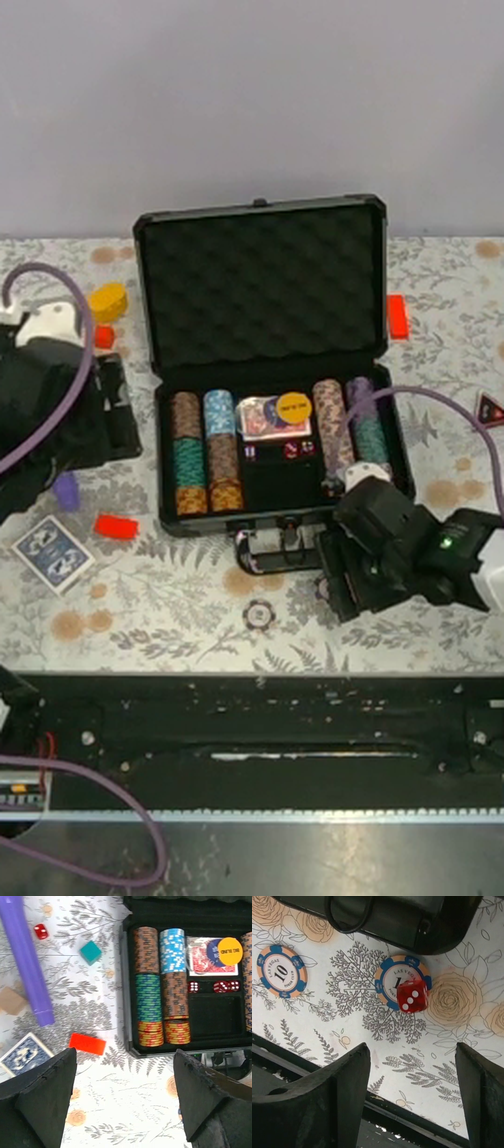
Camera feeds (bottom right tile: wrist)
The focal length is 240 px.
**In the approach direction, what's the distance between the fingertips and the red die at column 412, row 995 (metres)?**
roughly 0.023 metres

